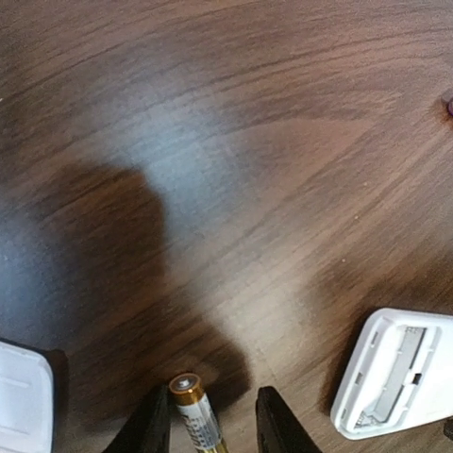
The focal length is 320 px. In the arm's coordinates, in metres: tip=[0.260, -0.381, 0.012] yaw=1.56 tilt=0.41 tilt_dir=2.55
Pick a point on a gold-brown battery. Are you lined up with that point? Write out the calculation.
Gold-brown battery: at (190, 396)
Spot straight below the gripper: (213, 400)
Gap right in the image: about -0.008 m
Gap up in the image: about 0.004 m
Image right, in the arm's axes = (cos(yaw), sin(yaw)) = (cos(1.56), sin(1.56)) = (0.011, 1.000)
Image up, in the arm's axes = (-sin(yaw), cos(yaw)) = (-1.000, 0.011)
Move = gap right * image right + gap up * image up = -0.008 * (0.011, 1.000) + 0.004 * (-1.000, 0.011) = (-0.004, -0.008) m
New position = tip + move = (0.260, -0.381) + (-0.004, -0.008) = (0.256, -0.389) m
Length of the move = sqrt((-0.004)^2 + (-0.008)^2) = 0.009 m
Lined up (within 0.02 m)? 0.009 < 0.02, so yes
